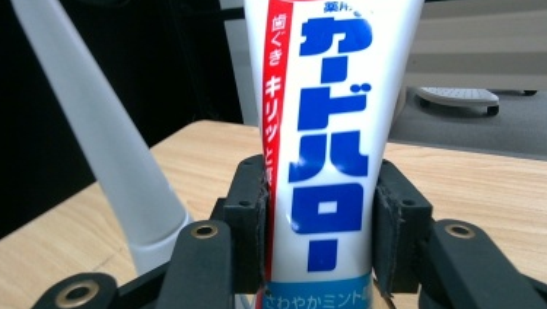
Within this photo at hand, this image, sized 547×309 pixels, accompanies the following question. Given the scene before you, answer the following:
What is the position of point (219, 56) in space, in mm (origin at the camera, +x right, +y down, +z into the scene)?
(-204, -376, 1225)

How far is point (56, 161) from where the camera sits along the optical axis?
3.061 ft

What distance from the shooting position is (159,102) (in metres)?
1.317

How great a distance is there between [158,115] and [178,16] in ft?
1.300

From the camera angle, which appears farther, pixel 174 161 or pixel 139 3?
pixel 139 3

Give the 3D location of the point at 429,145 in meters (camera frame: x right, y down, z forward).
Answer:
(0.694, -0.042, 1.379)

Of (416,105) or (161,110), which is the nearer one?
(161,110)

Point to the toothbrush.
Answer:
[99,131]

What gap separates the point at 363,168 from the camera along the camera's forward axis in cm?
8.2

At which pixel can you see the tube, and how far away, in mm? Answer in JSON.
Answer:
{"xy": [327, 131], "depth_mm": 82}

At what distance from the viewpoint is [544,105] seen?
149.3cm

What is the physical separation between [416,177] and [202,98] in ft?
3.691

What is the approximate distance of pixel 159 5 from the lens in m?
1.180

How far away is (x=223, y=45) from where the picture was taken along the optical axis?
46.87 inches

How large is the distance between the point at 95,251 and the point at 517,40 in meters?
1.253

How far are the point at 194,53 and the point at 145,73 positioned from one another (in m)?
0.206

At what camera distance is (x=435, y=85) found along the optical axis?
1.190m

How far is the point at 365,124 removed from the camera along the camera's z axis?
0.082 meters

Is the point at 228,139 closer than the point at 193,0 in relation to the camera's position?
Yes
